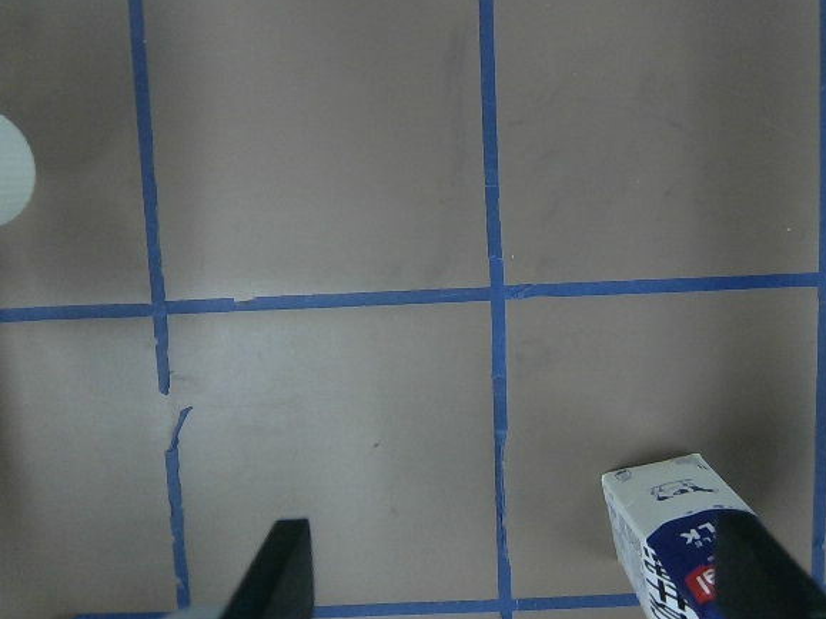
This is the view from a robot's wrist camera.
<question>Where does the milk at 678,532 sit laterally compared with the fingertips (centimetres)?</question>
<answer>Right by 11.1 centimetres.</answer>
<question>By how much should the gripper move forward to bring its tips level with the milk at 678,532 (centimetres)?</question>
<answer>About 20.4 centimetres.</answer>
